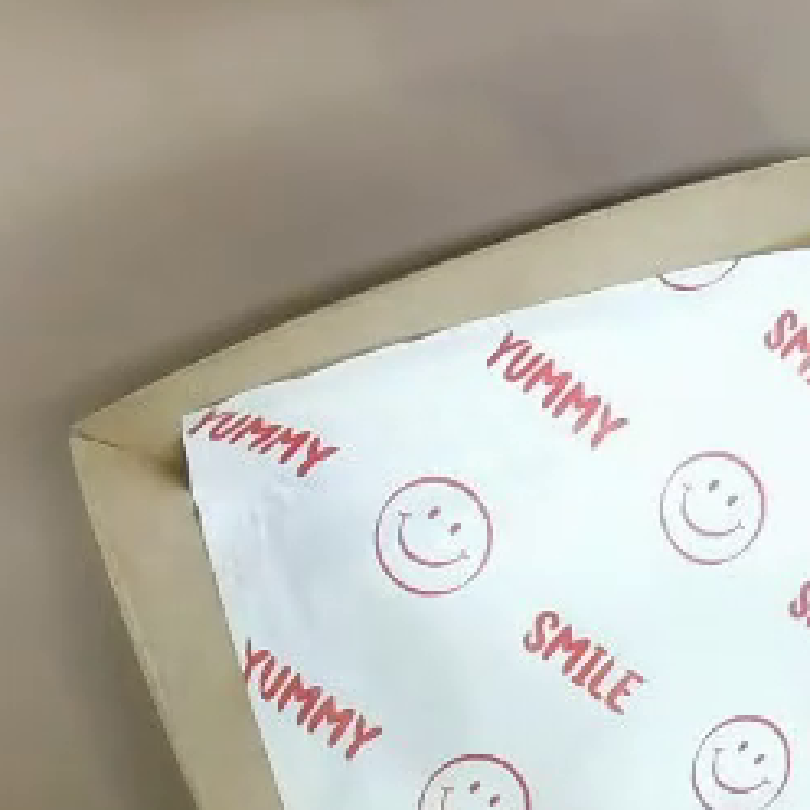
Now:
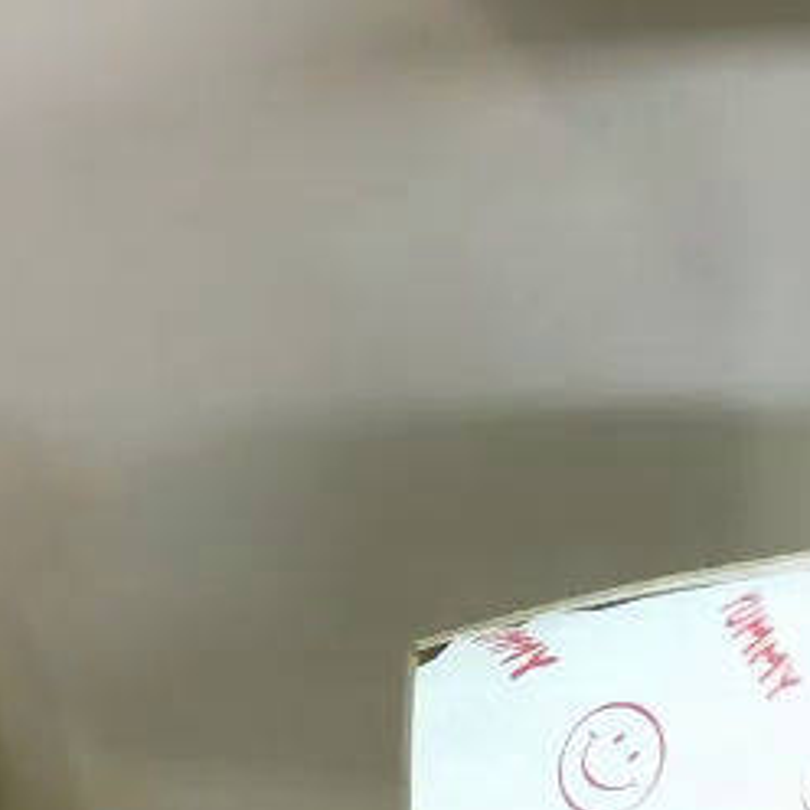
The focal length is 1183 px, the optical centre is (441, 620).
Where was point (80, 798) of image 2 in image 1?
out of view
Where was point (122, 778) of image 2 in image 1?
out of view
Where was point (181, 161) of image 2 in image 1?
out of view
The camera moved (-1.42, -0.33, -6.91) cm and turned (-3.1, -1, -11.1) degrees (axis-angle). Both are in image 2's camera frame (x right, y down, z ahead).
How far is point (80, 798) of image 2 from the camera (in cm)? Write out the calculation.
In image 1: out of view, so can't triangulate
Estimated depth ≈ 25.6 cm
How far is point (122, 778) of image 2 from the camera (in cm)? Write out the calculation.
In image 1: out of view, so can't triangulate
Estimated depth ≈ 25.6 cm
